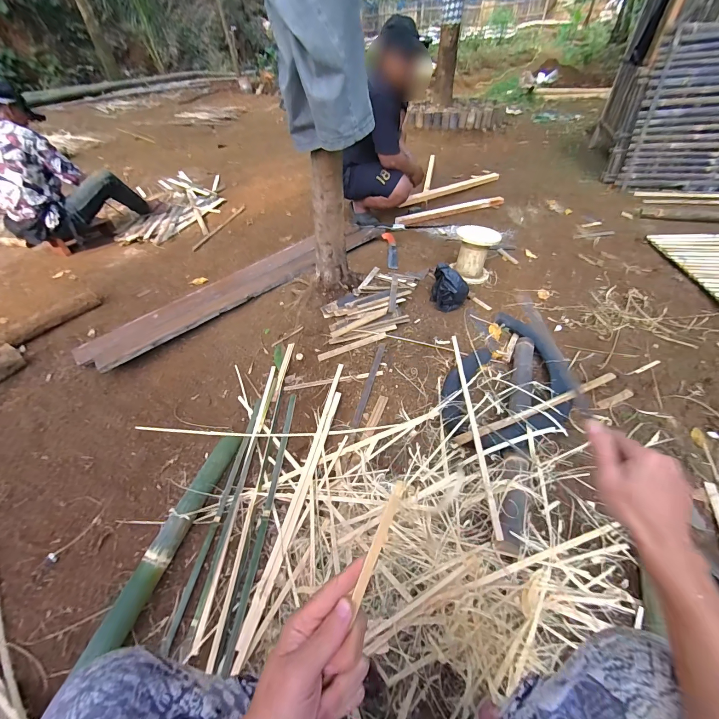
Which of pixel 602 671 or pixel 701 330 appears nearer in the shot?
pixel 602 671

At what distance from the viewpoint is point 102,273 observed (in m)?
1.81

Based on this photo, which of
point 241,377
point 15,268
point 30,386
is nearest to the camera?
point 241,377

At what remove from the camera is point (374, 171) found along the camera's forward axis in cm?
176.2

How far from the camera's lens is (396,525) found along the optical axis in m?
0.79

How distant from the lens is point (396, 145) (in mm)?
1764

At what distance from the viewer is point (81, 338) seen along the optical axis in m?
1.44

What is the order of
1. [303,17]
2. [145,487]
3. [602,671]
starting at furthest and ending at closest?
[145,487]
[303,17]
[602,671]

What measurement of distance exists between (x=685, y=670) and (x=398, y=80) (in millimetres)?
2182

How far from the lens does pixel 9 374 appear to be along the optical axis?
4.193ft

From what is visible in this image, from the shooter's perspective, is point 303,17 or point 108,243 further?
point 108,243

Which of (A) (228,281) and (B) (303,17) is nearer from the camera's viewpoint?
(B) (303,17)

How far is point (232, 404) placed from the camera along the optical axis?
3.524 ft

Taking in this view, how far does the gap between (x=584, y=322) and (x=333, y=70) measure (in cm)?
124.2

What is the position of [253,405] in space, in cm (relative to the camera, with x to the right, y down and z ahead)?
(-34.3, 14.9, 105.5)

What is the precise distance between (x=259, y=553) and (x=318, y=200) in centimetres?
101.8

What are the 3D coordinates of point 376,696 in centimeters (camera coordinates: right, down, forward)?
(3.1, 62.2, 60.3)

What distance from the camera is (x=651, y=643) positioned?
0.33 metres

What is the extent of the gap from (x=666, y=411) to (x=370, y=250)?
136.0 centimetres

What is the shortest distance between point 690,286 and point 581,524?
4.723 feet

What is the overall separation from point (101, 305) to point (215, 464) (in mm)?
1166

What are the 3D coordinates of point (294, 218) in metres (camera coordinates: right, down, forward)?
(-0.465, -1.007, 2.332)

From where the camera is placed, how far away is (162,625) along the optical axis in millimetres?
696
